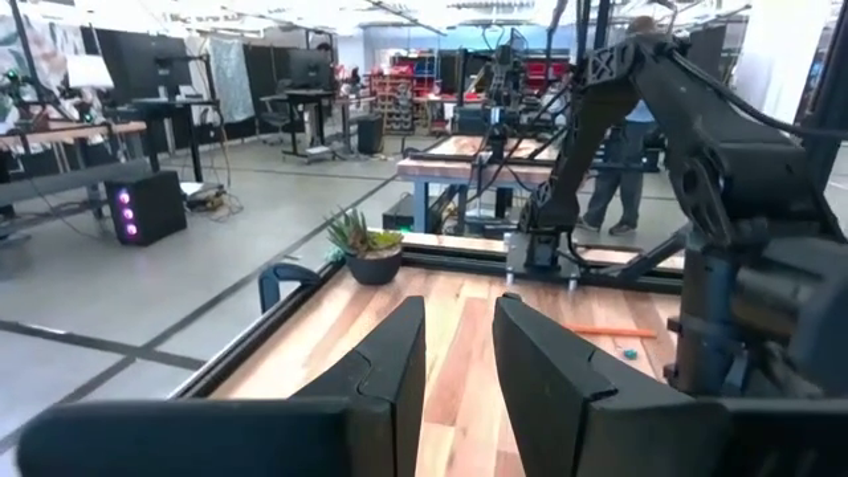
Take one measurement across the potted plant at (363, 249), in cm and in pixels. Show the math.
True size: about 13.5 cm
Edge pixels: (329, 231), (399, 268)
Size in the image = sqrt((399 - 329)^2 + (268 - 231)^2) = 79 px
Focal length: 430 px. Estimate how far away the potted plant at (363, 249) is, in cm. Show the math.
Depth = focal length * true size / size in the image = 430 * 13.5 / 79 = 73.5 cm
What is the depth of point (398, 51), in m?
5.031
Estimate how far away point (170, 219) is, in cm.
330.8
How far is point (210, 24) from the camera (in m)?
4.487
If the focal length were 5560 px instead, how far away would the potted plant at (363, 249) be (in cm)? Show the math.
Depth = focal length * true size / size in the image = 5560 * 13.5 / 79 = 950.1 cm
